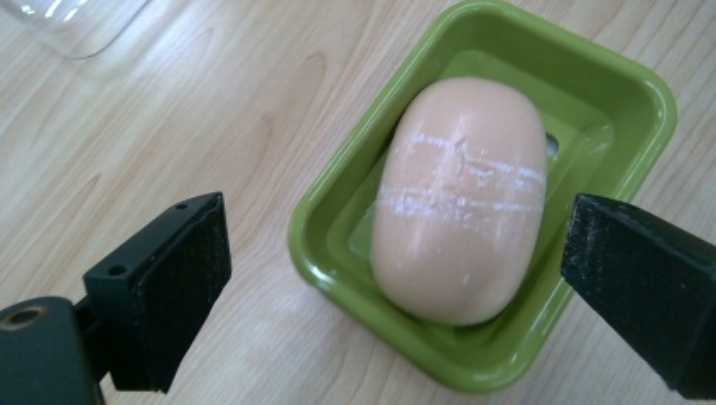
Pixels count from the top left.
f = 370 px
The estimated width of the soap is 2.2 inches.
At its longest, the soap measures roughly 3.5 inches.
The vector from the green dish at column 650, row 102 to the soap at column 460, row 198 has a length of 2.9 inches.
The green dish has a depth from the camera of 4.8 inches.
